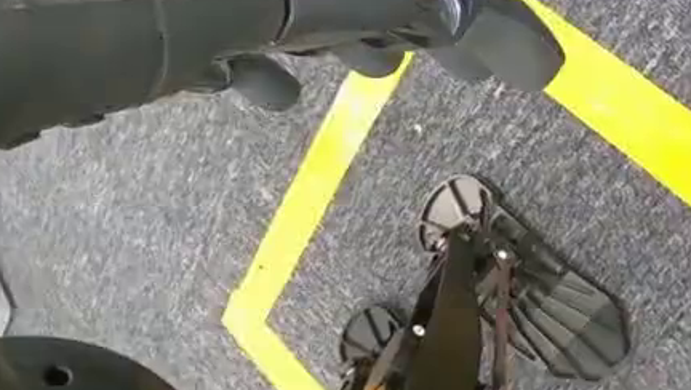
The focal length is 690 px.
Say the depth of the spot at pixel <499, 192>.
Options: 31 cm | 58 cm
58 cm
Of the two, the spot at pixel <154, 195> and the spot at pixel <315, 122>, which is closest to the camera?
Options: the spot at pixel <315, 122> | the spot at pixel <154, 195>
the spot at pixel <315, 122>
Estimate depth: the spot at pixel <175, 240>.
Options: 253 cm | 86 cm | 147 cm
86 cm
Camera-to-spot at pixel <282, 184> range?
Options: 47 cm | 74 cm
74 cm
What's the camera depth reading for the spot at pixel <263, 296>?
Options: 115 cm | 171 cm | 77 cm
77 cm
